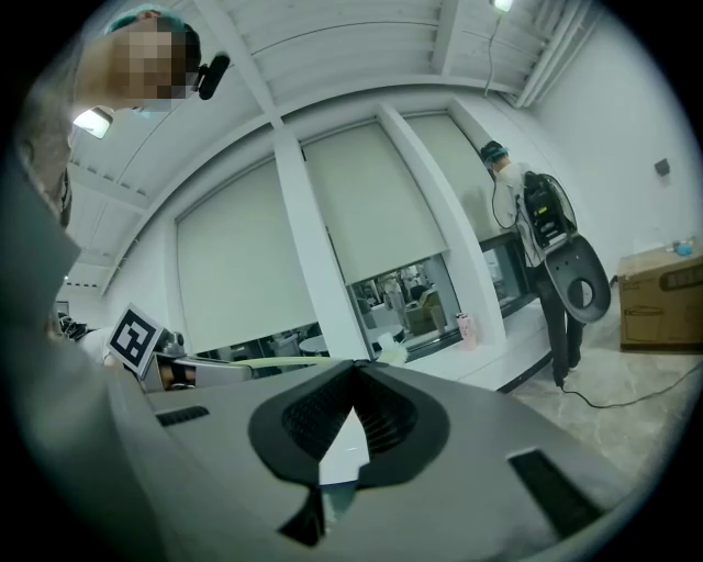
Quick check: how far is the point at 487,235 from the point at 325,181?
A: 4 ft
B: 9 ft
A

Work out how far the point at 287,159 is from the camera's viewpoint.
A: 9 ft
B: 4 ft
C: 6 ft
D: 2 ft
B

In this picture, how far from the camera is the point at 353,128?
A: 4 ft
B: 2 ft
A

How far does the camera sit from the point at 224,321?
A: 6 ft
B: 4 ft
B

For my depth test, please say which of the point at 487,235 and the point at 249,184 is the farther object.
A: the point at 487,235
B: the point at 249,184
B

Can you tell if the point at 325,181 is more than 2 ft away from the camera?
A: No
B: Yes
B

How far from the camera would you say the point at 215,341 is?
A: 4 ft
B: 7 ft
A

